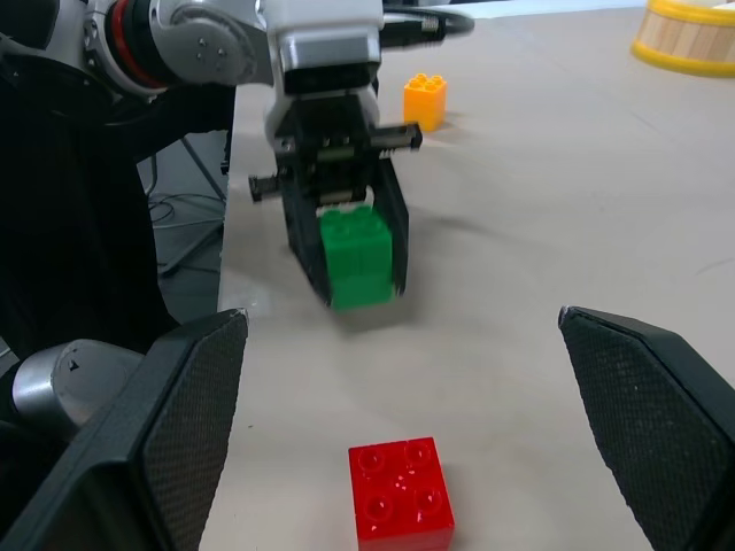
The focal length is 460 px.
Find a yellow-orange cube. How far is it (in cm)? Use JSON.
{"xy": [425, 92], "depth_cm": 39.0}
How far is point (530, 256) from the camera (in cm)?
27.6
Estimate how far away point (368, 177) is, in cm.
24.3
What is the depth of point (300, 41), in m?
0.190
